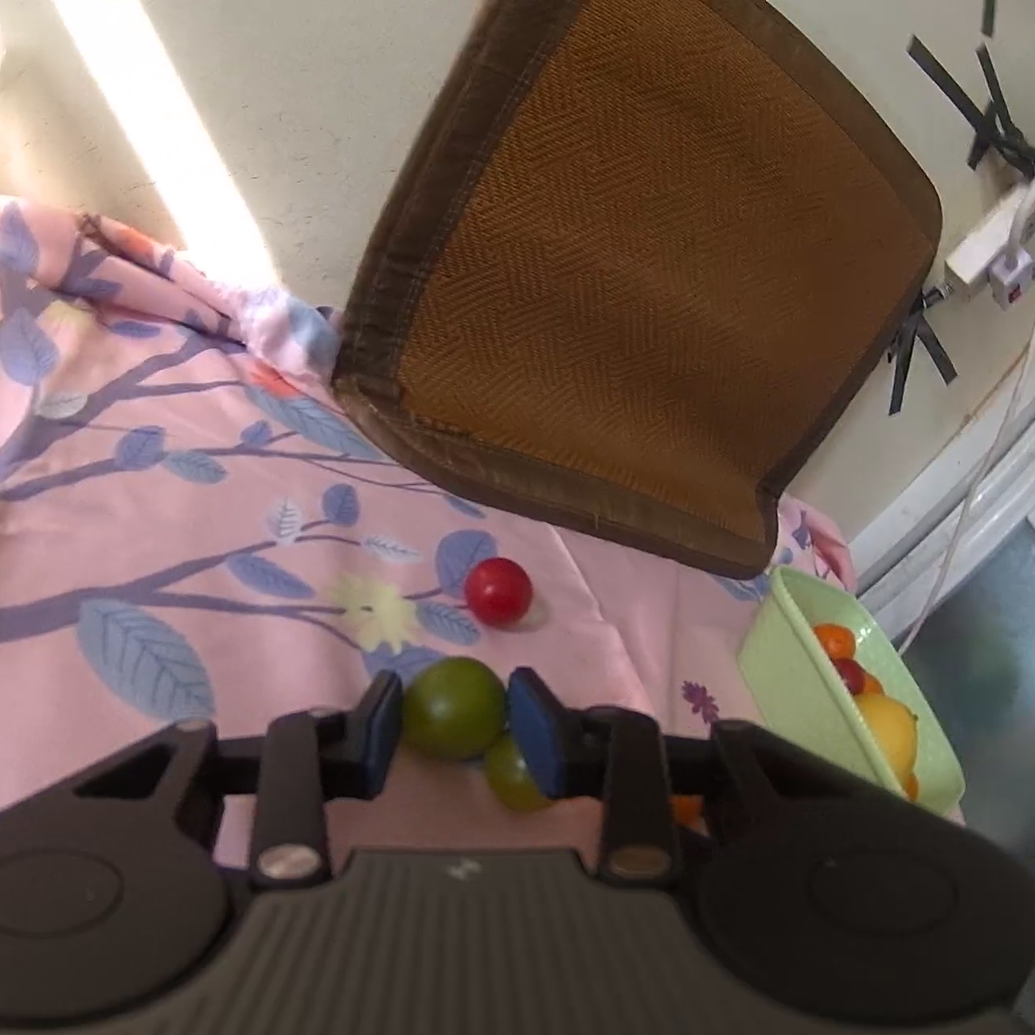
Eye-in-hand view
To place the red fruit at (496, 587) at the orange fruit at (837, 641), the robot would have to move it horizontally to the right in the image.
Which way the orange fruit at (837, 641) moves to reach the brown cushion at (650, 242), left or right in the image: left.
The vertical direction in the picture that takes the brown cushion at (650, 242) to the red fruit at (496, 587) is down.
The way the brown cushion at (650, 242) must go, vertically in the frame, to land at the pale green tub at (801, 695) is down.
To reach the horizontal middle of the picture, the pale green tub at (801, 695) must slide left.
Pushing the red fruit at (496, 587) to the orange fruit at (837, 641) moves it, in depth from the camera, farther
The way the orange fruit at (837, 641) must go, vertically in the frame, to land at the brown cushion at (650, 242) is up.
